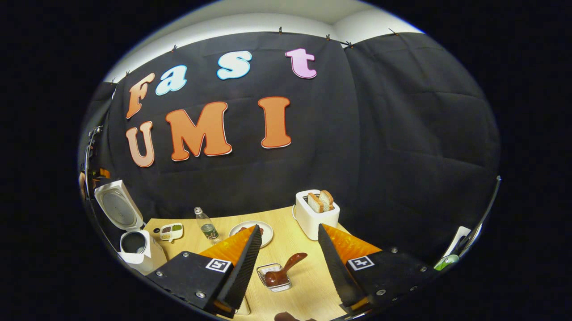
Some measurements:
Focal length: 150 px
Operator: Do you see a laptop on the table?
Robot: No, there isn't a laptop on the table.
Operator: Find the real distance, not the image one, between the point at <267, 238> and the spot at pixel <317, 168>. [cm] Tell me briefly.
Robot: roughly 52.7 cm
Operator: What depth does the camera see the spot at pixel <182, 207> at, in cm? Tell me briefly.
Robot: Roughly 70.7 cm.
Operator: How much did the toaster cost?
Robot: I can't tell what the toaster cost from this photo.
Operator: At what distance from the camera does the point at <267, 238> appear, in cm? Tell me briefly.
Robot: Around 52.0 cm.
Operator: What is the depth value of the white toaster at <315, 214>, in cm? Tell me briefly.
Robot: Close to 45.1 cm.
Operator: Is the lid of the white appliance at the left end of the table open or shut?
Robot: Open
